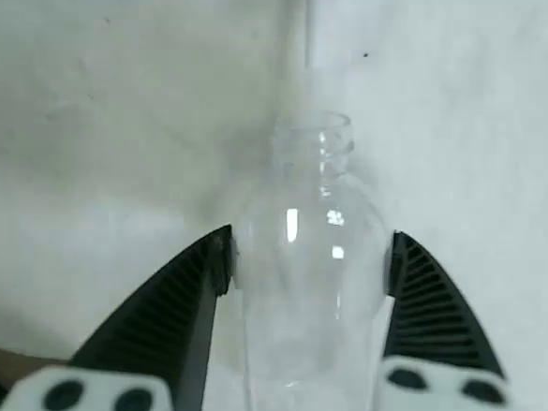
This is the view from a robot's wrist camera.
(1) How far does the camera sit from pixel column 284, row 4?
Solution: 11.5 cm.
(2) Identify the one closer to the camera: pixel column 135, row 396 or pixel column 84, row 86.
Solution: I'd say pixel column 135, row 396.
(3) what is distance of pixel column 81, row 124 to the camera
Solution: 12.9 cm.
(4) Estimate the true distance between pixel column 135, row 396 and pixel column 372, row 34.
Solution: approx 10.6 cm
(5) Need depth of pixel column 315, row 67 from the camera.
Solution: Approximately 12.1 cm.
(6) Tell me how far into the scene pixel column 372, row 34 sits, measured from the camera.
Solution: It's 11.8 cm away.
